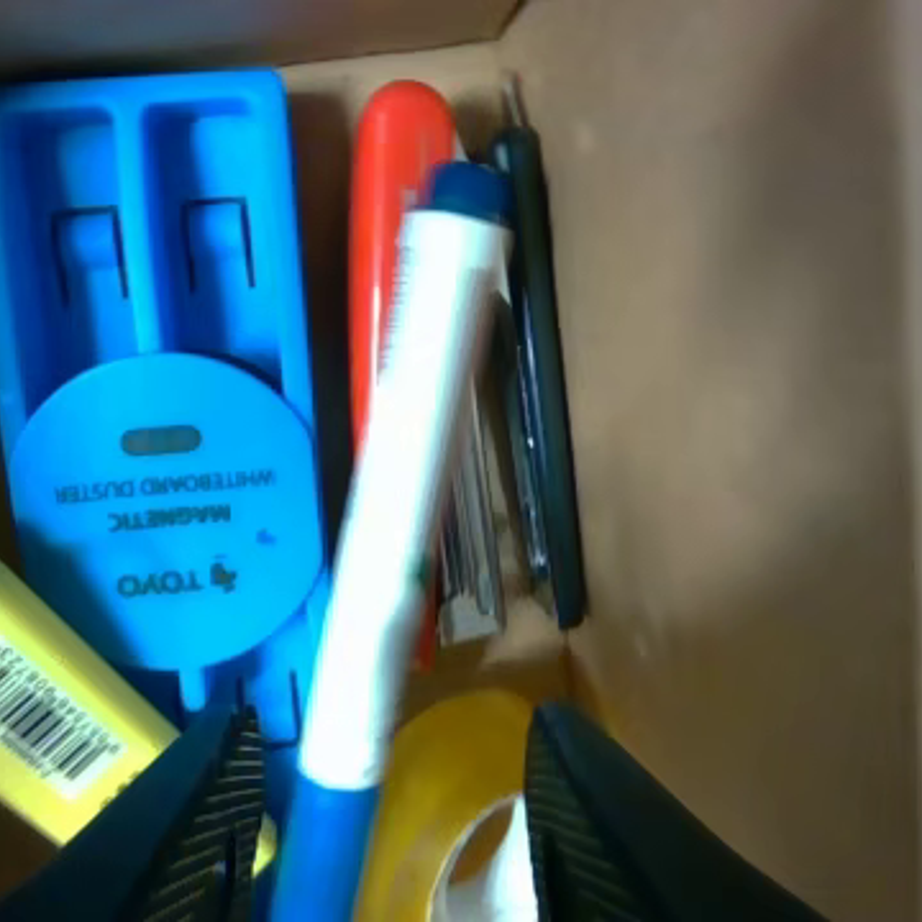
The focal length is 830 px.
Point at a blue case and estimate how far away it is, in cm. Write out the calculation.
Position in the image: (129, 167)
Edges: (121, 81), (181, 710)
Span in pixels = √((181 − 121)² + (710 − 81)²) = 632 px
Actual span ≈ 10.6 cm
Depth = focal length × actual span / span in pixels = 830 × 10.6 / 632 = 13.9 cm
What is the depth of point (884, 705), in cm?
8.5
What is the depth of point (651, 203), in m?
0.112
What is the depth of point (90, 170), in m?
0.137
